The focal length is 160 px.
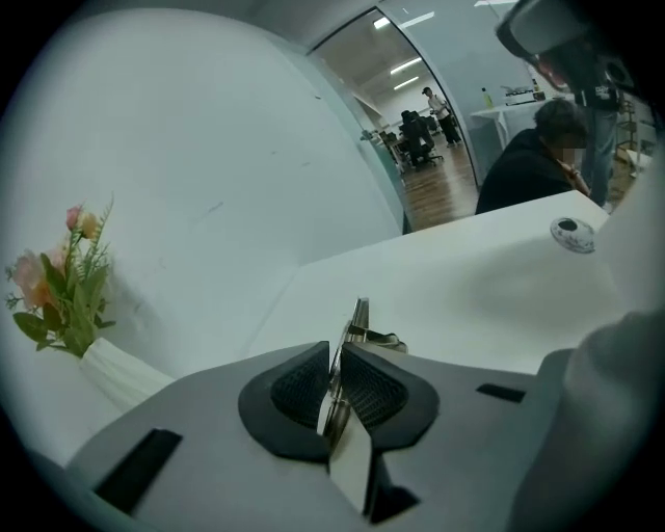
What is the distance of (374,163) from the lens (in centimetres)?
116.8

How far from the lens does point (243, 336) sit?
0.273 m

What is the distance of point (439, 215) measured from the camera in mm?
1458

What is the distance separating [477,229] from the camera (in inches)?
6.55

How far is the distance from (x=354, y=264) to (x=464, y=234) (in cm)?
18.0

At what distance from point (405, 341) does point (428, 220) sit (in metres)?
1.760

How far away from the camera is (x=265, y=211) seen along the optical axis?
36.8cm

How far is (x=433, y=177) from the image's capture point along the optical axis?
2052 millimetres

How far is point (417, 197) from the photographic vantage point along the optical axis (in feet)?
6.213

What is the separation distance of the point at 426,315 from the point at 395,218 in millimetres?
1299

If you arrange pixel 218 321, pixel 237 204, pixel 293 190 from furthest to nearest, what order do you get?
pixel 293 190, pixel 237 204, pixel 218 321

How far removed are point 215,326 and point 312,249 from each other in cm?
32.1

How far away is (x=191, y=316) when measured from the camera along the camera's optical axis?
21.1cm

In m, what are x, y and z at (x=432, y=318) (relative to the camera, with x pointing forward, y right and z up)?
(0.132, 0.096, -0.051)

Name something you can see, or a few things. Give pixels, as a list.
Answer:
- clip [357,321]

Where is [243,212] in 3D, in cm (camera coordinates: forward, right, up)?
(32.3, -20.6, 12.3)

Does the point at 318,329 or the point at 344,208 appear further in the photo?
the point at 344,208

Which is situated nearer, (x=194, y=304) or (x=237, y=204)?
(x=194, y=304)
